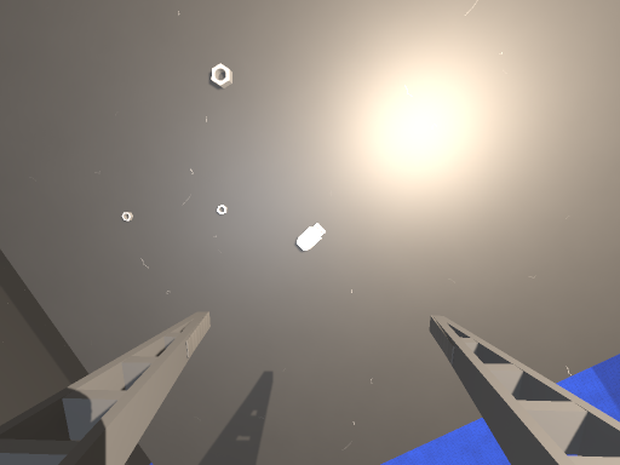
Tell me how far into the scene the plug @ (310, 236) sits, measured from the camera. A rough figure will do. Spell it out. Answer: Thirty-four centimetres.
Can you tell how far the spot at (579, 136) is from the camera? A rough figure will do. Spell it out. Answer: Thirty-one centimetres.
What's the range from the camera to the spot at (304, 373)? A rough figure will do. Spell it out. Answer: Thirty-eight centimetres.
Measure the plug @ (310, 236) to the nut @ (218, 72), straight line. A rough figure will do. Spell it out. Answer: Twenty centimetres.
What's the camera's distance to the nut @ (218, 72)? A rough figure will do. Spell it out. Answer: Thirty-three centimetres.
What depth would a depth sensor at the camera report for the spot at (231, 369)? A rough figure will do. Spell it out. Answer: Thirty-eight centimetres.
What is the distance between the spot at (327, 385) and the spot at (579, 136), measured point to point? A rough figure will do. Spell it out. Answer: Thirty-eight centimetres.
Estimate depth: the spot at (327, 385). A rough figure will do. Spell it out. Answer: Thirty-eight centimetres.
